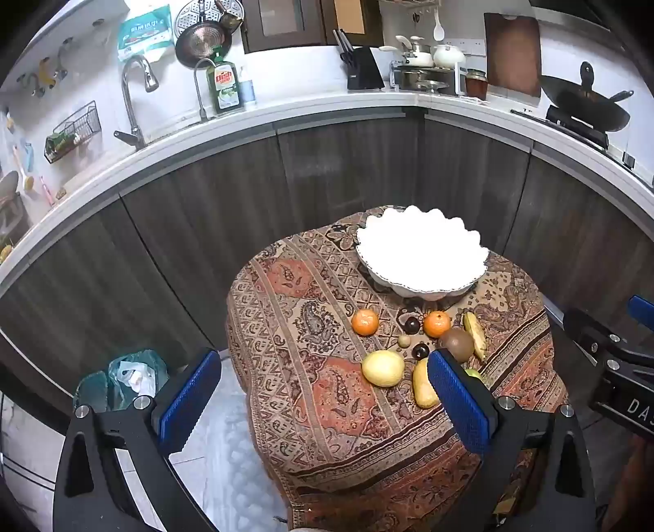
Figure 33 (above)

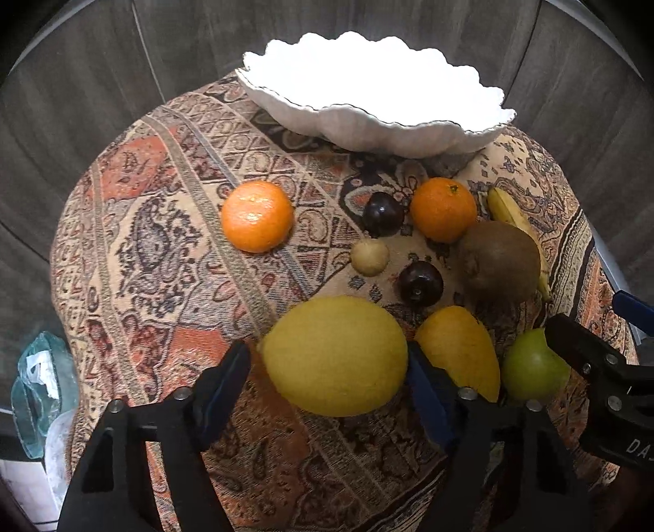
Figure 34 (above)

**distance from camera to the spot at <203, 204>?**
6.9 inches

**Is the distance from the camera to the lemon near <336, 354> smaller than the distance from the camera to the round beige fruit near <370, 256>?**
Yep

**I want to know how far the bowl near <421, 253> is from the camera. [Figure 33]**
21.3 inches

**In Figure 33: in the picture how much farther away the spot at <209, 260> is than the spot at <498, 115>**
10.1 inches

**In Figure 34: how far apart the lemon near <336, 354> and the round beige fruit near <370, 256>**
2.8 inches

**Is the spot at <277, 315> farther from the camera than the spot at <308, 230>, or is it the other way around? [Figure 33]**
The spot at <308, 230>

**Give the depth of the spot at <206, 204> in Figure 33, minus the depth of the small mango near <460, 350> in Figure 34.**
17.2 inches

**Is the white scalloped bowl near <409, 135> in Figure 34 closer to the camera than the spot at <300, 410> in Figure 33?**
Yep

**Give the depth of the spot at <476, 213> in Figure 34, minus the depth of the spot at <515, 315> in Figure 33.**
-9.6 inches

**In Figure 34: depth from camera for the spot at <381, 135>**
5.6 inches

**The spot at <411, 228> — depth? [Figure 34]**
6.6 inches

